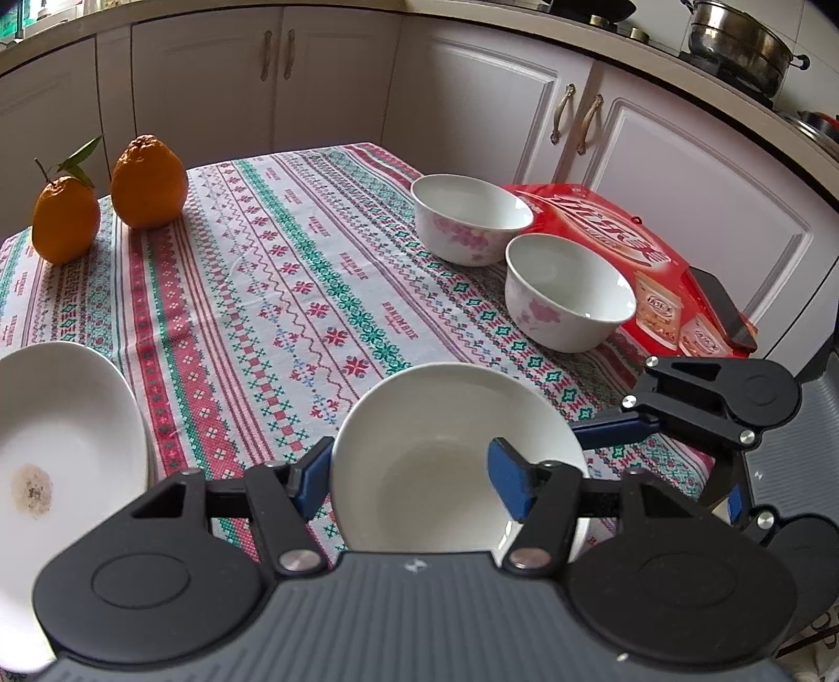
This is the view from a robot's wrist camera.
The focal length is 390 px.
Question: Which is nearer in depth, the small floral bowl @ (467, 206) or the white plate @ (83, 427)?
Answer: The white plate

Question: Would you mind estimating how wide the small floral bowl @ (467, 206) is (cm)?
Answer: 8.4cm

